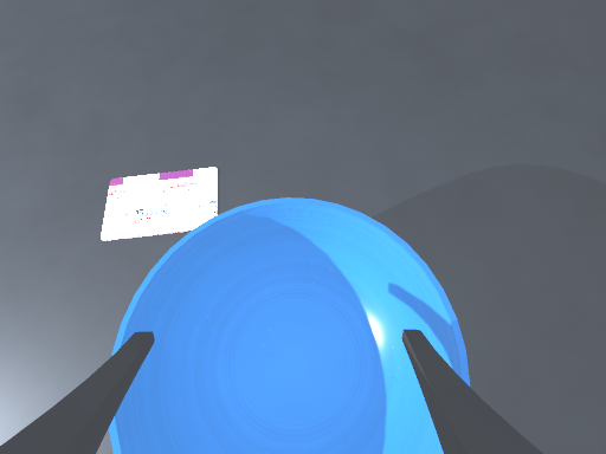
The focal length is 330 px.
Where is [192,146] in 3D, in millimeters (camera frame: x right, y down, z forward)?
(-92, -67, 272)

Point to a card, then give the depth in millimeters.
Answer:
(160, 203), 249 millimeters

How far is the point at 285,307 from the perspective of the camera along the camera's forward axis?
0.209 m

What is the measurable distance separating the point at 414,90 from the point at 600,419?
257 millimetres

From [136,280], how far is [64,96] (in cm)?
20.7

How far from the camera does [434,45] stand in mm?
308

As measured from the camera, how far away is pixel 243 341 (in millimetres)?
201

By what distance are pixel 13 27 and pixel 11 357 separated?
0.352 metres

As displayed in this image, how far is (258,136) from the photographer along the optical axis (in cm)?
27.3

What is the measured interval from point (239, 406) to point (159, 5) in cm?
40.0

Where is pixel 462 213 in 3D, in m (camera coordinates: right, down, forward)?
(0.114, -0.010, 0.235)

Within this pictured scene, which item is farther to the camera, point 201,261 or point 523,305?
point 523,305

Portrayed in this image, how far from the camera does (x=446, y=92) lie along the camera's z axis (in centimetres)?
28.3

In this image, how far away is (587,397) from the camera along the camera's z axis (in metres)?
0.184

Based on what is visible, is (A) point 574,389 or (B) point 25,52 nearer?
(A) point 574,389

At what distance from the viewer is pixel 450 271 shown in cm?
21.8

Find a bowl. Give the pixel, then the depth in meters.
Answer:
[284, 338], 0.201 meters

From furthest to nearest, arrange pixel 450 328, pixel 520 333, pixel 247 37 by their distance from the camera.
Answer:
pixel 247 37, pixel 520 333, pixel 450 328

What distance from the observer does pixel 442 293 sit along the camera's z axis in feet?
0.490
